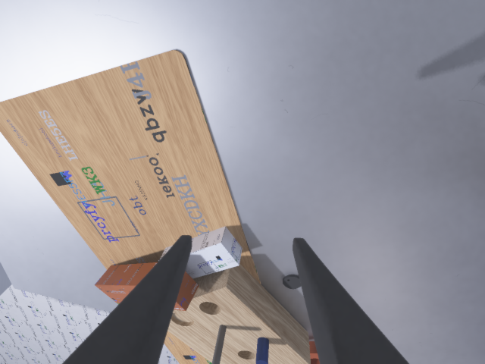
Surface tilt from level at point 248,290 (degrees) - 90°
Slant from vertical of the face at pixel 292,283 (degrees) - 89°
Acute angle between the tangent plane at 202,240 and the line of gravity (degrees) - 0°
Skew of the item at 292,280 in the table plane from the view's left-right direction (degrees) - 41°
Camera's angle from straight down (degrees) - 34°
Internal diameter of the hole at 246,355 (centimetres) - 2.8 cm
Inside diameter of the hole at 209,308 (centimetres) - 2.9 cm
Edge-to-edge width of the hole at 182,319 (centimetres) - 3.5 cm
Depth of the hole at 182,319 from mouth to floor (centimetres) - 0.6 cm
